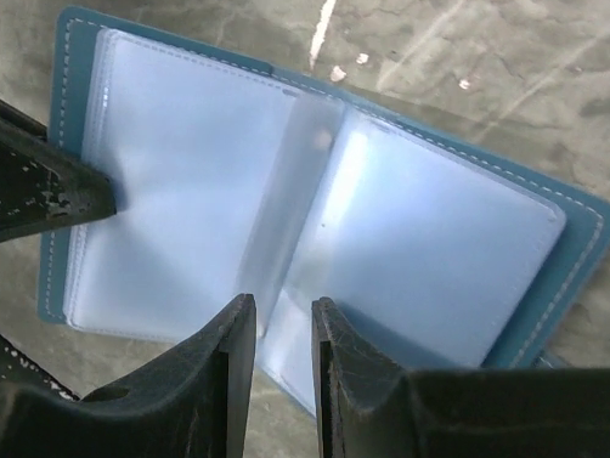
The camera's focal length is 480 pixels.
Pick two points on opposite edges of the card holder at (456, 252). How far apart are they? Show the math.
Real span ≈ 9.7 cm
Edges: (258, 362), (349, 94)
Apparent span = √((349 − 258)² + (362 − 94)²) = 283 px
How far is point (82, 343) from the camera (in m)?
0.229
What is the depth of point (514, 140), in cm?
12.3
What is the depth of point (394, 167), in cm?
13.2
